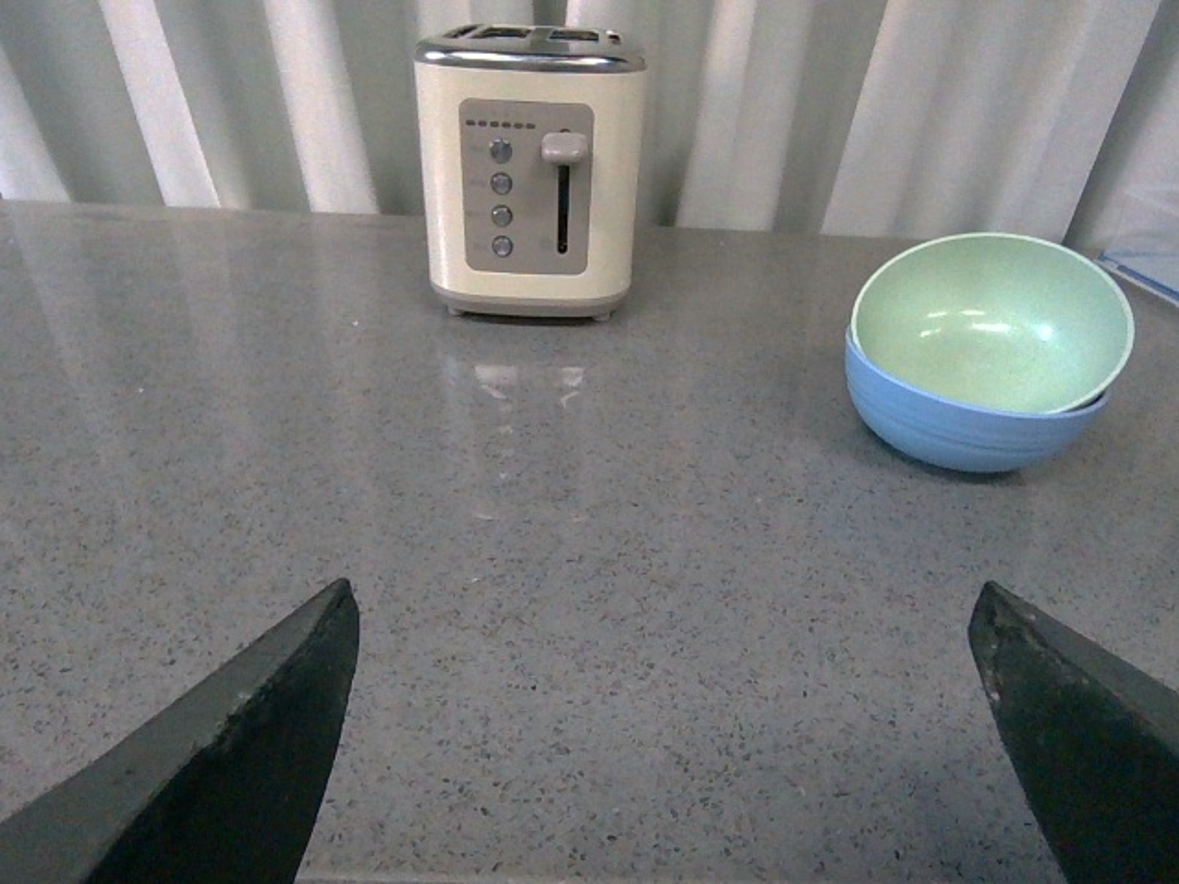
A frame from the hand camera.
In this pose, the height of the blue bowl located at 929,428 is 5.1 centimetres.
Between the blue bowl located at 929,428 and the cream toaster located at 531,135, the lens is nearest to the blue bowl.
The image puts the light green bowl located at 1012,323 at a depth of 43.1 centimetres.
